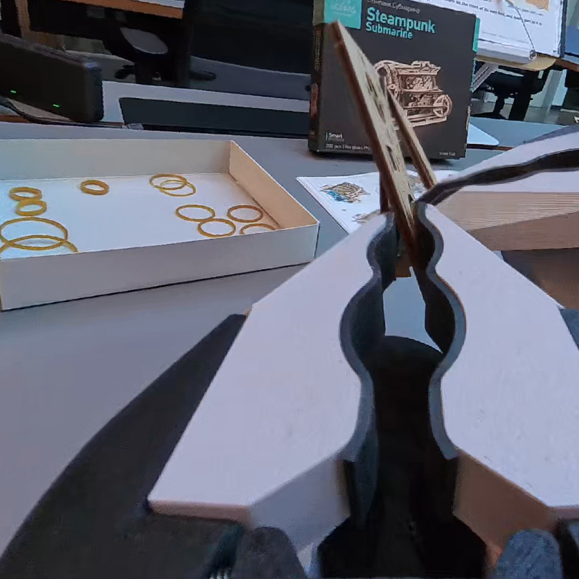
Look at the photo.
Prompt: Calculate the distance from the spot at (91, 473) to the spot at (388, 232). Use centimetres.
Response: 7.3 cm

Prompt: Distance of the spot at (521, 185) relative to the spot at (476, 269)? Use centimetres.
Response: 5.5 cm

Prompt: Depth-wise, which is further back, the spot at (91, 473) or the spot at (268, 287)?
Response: the spot at (268, 287)

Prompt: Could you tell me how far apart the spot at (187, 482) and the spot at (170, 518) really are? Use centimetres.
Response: 0.5 cm

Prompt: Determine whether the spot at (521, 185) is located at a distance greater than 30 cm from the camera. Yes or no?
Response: no

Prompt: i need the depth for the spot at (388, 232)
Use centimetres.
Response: 11.8 cm

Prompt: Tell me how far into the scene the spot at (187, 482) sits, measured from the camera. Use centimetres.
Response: 7.4 cm

